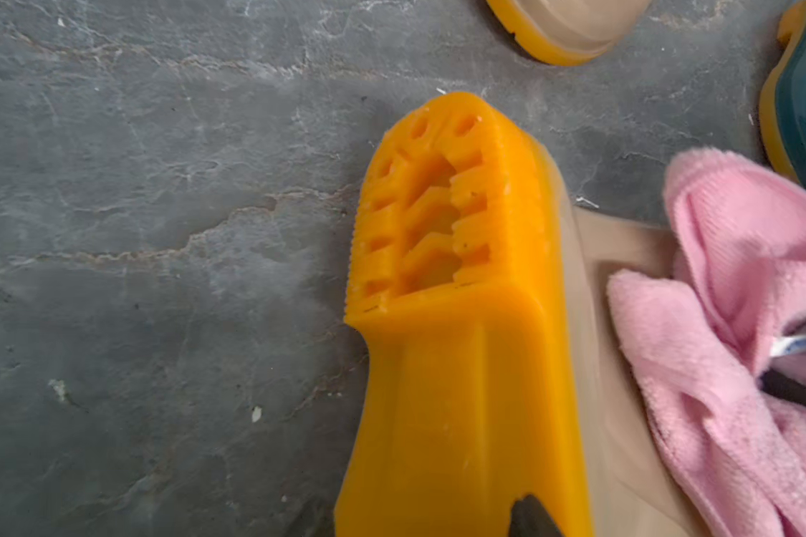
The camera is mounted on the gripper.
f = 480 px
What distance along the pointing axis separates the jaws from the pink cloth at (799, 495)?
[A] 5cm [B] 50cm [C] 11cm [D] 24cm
A
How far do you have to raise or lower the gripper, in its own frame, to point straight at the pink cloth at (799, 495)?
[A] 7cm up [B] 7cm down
B
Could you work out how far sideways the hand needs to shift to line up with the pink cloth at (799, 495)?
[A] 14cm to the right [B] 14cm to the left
A
